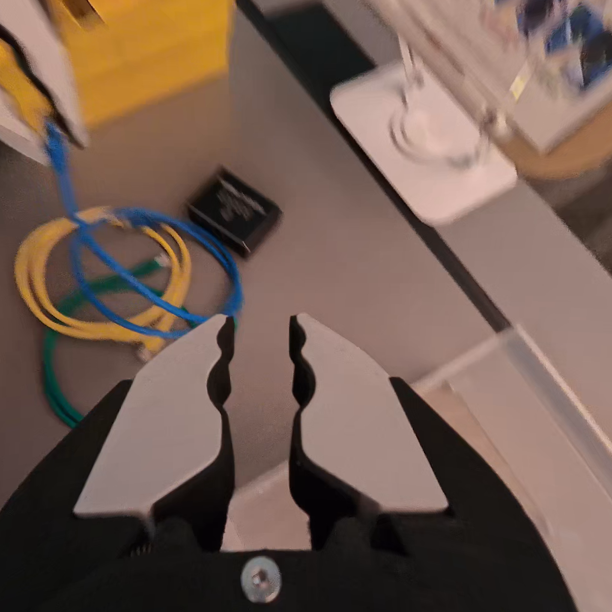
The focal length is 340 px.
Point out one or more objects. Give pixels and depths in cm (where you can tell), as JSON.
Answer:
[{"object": "blue cord", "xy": [64, 177]}, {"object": "yellow bin", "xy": [144, 39], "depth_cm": 37.5}, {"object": "clear plastic tray", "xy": [522, 439]}, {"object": "switch", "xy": [233, 216], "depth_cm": 37.2}]

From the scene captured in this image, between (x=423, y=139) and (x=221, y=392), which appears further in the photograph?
(x=423, y=139)

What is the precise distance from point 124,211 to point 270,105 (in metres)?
0.240

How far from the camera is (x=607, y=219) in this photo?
1.556 metres

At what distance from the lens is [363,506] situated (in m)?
0.063

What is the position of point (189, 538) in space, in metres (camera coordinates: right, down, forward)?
(-0.020, 0.039, 0.053)

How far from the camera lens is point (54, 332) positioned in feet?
1.012

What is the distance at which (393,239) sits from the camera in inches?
17.08

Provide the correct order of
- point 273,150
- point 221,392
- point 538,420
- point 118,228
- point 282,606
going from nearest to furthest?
point 282,606 → point 221,392 → point 538,420 → point 118,228 → point 273,150

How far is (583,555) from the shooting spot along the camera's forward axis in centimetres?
31.0

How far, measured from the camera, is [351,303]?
392mm

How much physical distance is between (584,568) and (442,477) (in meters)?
0.362

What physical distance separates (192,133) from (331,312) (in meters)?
0.282

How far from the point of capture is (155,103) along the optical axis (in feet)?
1.447

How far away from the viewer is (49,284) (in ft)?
1.092

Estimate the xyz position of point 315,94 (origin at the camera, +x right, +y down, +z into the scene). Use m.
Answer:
(0.008, -0.279, 0.496)

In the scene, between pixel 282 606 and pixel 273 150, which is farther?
pixel 273 150

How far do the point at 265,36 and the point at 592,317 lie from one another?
1.826 ft
